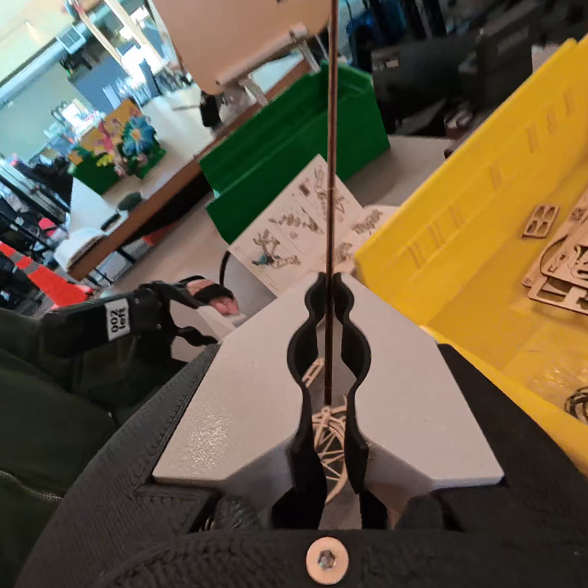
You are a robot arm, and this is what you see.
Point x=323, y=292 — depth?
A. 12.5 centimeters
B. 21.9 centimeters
A
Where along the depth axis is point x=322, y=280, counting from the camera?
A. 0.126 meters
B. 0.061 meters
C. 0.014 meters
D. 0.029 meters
A
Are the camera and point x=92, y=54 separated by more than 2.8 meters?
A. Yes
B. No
A
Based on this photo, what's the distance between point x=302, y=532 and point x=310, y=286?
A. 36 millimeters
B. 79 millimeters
B
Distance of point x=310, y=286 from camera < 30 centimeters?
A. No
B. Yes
B
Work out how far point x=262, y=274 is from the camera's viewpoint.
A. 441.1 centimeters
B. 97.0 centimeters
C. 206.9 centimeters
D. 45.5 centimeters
D
